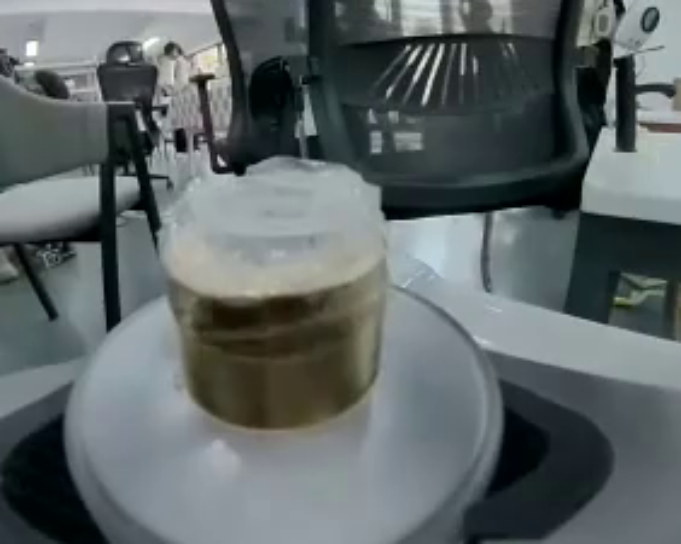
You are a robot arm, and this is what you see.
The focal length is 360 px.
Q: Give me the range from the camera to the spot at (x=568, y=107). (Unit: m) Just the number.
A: 0.53
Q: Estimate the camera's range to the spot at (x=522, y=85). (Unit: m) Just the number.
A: 0.52
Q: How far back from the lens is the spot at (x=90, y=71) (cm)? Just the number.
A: 406
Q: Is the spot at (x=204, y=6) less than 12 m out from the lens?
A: Yes
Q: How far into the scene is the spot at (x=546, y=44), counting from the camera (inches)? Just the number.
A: 19
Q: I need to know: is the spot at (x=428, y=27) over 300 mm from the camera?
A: Yes
